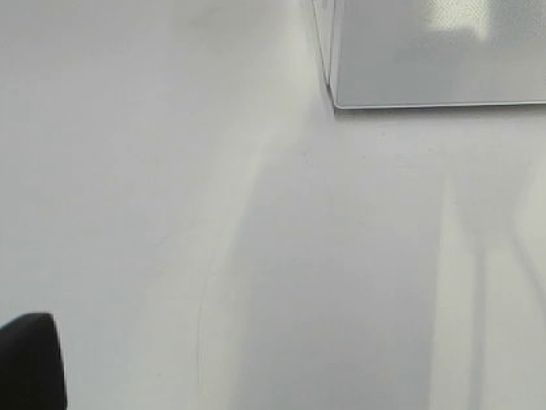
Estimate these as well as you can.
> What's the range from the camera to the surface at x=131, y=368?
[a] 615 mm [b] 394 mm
b
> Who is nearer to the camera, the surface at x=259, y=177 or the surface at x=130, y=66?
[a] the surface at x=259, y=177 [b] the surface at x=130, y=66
a
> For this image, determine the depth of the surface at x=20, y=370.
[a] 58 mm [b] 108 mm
b
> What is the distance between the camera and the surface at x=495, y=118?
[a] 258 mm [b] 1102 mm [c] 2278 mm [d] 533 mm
d
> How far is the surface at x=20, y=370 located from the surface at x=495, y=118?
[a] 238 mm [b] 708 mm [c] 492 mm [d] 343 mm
c
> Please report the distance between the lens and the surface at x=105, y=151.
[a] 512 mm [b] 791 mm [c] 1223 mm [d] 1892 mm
a
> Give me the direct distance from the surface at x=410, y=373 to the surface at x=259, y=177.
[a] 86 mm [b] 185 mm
b
